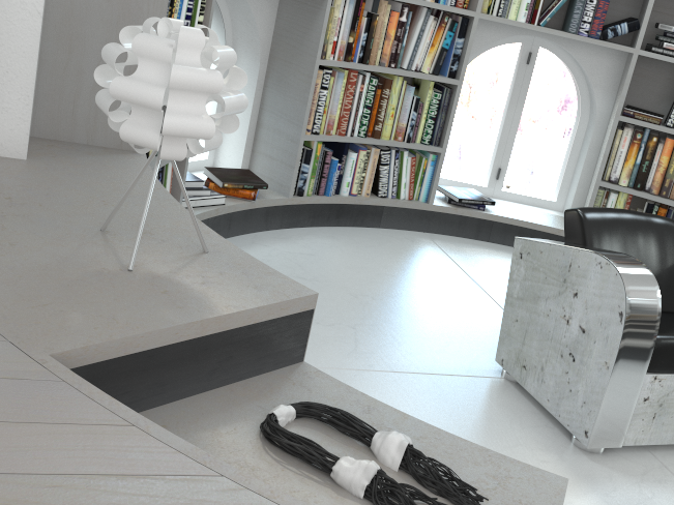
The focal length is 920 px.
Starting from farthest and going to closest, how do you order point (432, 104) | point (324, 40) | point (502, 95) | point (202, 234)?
point (502, 95) > point (432, 104) > point (324, 40) > point (202, 234)

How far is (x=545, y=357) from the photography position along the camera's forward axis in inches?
131

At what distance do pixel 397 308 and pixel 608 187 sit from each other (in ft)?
6.11

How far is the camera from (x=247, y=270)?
84.5 inches

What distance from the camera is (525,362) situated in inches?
136

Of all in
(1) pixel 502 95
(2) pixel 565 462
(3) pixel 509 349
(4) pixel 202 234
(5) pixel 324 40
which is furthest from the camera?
(1) pixel 502 95

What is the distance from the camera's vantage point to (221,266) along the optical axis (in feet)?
7.01

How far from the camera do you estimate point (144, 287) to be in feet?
6.34

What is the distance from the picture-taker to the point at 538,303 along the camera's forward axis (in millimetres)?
3396

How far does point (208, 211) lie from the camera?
4283 mm

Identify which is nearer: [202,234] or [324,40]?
[202,234]

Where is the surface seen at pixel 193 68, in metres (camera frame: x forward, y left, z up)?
(1.89, 0.29, 0.38)

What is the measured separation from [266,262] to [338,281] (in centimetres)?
35

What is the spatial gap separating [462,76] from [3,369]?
3930 mm

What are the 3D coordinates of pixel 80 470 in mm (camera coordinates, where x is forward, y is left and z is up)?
(1282, 350, -297)

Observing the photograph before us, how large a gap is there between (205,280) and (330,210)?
3.00m

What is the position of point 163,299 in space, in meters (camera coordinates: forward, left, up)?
(1.89, 0.35, -0.10)

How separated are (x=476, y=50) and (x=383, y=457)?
3994 mm

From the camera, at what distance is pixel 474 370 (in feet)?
11.8

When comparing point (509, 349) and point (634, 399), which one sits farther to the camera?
point (509, 349)

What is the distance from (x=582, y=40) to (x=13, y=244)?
3.85 meters

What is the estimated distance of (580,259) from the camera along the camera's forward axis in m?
3.19

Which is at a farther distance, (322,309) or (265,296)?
(322,309)
